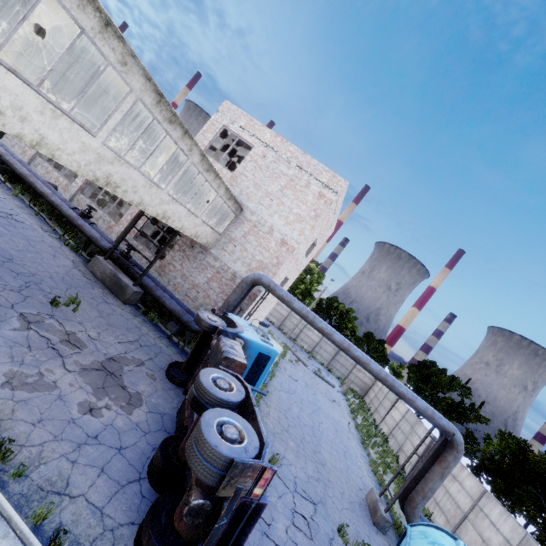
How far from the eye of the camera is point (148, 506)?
589cm

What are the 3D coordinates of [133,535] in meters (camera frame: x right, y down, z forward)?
(-2.68, 5.04, 5.25)

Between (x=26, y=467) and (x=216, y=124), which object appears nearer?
(x=26, y=467)

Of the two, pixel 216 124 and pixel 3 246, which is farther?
pixel 216 124

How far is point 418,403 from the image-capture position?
11.9 metres

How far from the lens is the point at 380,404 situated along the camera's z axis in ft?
104

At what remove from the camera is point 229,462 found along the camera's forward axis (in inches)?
182

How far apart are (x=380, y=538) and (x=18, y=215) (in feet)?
71.9

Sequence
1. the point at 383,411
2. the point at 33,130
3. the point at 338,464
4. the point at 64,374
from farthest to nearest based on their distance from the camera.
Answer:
1. the point at 383,411
2. the point at 338,464
3. the point at 64,374
4. the point at 33,130

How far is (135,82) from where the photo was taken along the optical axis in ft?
21.9

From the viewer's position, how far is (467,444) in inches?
933

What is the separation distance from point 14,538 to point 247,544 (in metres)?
4.97

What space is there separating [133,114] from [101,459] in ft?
38.4

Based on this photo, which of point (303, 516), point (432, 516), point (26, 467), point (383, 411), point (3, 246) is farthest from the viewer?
point (383, 411)

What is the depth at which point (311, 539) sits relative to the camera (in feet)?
27.4

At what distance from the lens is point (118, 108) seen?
6.75 metres

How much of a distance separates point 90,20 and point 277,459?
1335 centimetres

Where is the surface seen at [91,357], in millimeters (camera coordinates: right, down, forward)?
(-5686, 2636, 8562)

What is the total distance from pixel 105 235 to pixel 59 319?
27.8 feet

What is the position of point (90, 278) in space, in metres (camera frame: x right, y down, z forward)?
(-8.71, 0.26, 12.99)

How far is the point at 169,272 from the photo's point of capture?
16.6 m

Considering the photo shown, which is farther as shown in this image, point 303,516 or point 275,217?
point 275,217

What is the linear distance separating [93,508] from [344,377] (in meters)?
36.9
